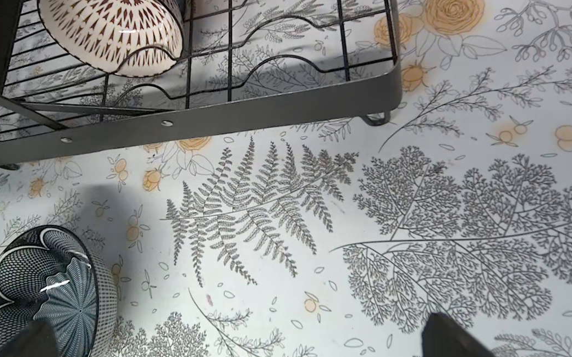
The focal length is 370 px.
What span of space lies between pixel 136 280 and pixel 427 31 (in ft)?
0.939

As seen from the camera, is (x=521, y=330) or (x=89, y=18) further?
(x=89, y=18)

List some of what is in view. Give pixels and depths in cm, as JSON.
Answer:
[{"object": "counter", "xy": [504, 49], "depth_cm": 26.0}, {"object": "dish rack", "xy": [217, 125], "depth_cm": 25.7}, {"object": "white lattice bowl", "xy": [108, 22], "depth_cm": 31.1}]

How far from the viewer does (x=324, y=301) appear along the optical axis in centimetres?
25.8

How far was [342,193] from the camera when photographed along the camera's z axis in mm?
269

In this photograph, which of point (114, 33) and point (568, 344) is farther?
point (114, 33)

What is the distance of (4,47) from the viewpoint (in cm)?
36.3

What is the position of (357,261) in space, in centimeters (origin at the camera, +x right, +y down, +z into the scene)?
(4.4, 4.9, 25.8)

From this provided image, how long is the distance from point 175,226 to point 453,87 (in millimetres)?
226

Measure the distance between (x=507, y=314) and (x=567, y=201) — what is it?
6.9 centimetres

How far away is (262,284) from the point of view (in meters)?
0.271

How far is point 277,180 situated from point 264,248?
4.7 cm

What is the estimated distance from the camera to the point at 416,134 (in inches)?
10.38

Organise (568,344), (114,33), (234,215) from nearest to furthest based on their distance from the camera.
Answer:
(568,344), (234,215), (114,33)

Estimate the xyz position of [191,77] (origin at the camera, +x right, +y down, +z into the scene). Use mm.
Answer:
(-86, -86, 317)

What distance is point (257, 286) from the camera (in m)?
0.271

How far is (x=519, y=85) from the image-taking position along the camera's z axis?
0.832 ft

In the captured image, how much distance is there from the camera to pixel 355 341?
250 millimetres
